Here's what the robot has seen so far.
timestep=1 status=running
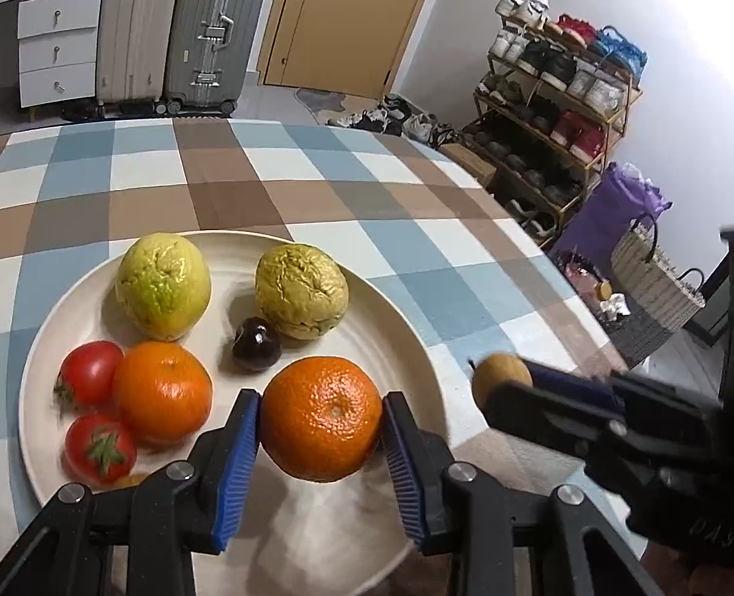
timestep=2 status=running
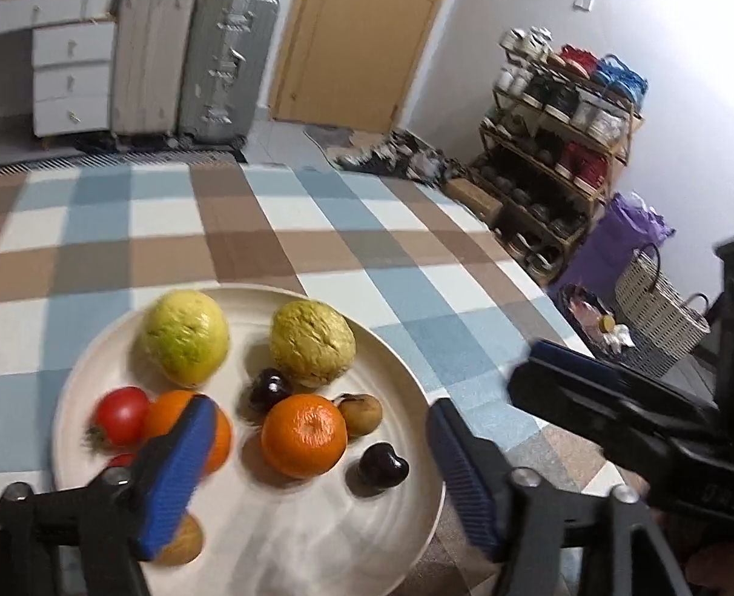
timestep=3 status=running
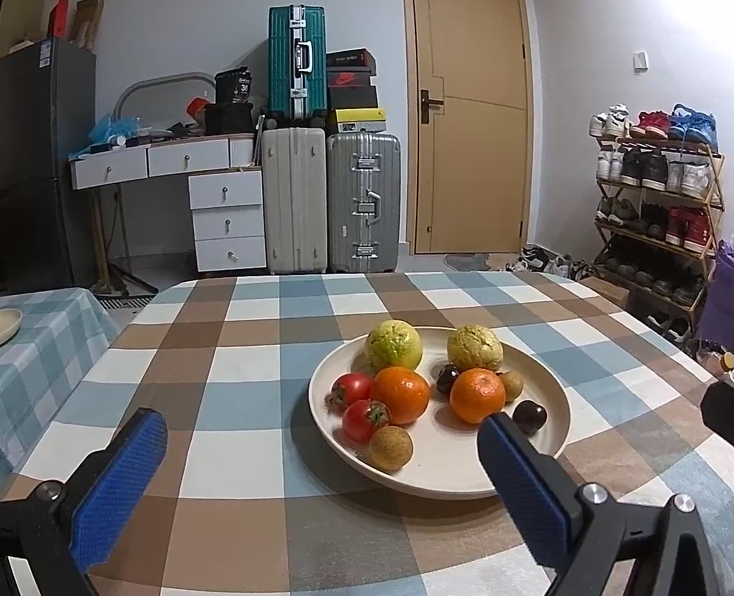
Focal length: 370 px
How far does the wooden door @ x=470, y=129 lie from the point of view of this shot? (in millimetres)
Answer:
2182
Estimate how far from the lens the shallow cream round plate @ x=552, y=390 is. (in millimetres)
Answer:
265
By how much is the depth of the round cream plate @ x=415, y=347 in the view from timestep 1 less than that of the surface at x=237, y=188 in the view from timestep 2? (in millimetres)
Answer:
169
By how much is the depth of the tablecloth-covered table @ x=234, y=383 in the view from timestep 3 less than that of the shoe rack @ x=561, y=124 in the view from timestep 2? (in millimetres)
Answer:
948
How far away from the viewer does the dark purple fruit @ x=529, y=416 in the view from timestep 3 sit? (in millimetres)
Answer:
237
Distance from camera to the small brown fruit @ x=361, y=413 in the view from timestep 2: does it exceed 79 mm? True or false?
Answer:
true
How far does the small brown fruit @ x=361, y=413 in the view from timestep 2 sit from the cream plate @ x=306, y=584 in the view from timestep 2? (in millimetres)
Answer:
93
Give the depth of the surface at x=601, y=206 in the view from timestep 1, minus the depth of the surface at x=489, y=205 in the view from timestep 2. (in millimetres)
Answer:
-365
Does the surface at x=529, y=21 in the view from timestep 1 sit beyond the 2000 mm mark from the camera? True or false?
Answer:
false
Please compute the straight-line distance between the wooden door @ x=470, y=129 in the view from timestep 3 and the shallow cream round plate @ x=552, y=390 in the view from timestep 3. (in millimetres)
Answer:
2303
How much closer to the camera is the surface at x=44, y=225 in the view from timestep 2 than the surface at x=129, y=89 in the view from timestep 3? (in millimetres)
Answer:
1330
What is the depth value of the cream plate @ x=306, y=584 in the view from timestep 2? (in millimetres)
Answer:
129
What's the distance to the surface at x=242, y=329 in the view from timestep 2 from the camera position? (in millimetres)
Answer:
224
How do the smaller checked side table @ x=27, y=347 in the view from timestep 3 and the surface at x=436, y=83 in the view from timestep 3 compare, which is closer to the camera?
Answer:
smaller checked side table @ x=27, y=347 in the view from timestep 3
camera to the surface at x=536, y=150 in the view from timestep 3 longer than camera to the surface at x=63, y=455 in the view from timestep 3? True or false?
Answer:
true
